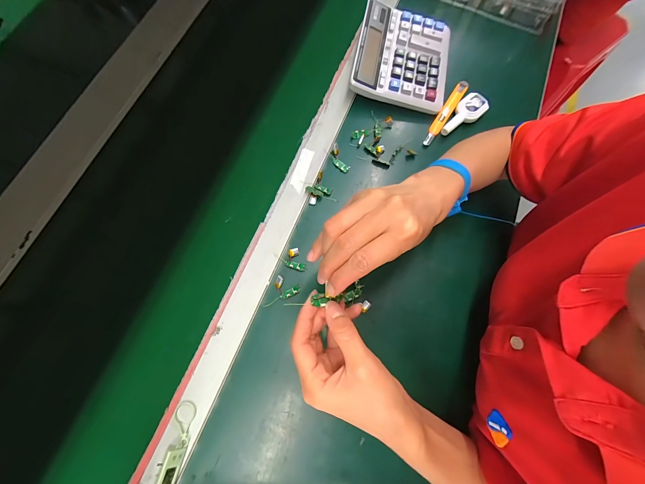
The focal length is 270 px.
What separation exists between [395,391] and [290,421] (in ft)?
0.60

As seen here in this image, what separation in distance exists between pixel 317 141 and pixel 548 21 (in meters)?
0.47

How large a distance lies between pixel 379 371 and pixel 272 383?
188 mm

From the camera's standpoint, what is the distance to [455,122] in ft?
1.41

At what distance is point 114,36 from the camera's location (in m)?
0.93

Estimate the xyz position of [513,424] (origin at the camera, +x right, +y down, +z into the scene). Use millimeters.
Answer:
(160, 153, 228)

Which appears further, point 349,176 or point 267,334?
point 349,176

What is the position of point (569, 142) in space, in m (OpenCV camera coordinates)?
(0.241, -0.097, 0.265)

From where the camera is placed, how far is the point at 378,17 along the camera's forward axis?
1.476 ft

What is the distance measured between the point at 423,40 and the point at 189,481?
698 mm

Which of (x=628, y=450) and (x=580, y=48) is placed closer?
(x=628, y=450)

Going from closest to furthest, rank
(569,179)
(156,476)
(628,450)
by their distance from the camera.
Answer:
(628,450) < (569,179) < (156,476)

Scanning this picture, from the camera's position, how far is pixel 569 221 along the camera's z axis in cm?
24.2

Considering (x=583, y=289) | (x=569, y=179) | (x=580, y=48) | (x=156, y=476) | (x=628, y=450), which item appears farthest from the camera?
(x=580, y=48)

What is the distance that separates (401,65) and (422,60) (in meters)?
0.04

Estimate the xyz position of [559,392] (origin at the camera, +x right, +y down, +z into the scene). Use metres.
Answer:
(0.161, 0.102, 0.185)

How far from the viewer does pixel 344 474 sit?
0.32 m

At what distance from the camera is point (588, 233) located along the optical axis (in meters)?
0.23

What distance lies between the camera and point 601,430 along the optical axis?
0.16 meters

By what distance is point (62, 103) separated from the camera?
3.039 ft

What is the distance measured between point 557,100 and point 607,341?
3.577 ft

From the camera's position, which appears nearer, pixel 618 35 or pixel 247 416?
pixel 247 416

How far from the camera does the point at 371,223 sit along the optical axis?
0.668 ft
